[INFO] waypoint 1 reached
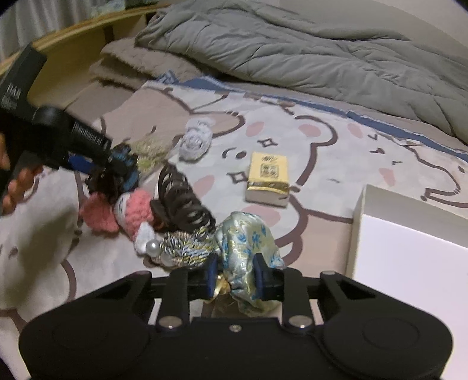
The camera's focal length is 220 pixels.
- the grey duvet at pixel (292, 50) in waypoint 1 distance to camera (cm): 58.5
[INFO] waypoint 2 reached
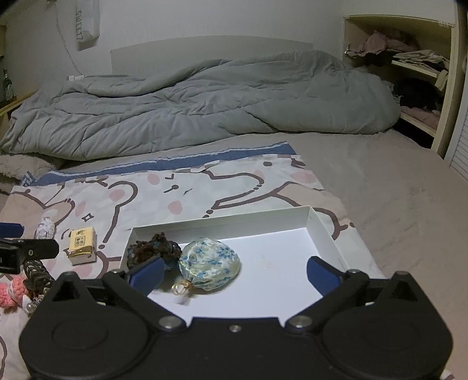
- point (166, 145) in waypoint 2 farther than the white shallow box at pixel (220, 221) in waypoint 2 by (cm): 35.7
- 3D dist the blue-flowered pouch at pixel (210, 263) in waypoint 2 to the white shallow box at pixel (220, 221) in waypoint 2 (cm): 8.2
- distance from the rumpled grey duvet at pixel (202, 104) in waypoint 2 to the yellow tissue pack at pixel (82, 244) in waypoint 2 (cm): 61.8
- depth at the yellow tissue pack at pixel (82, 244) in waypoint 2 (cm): 33.8
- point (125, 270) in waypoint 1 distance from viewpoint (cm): 21.9
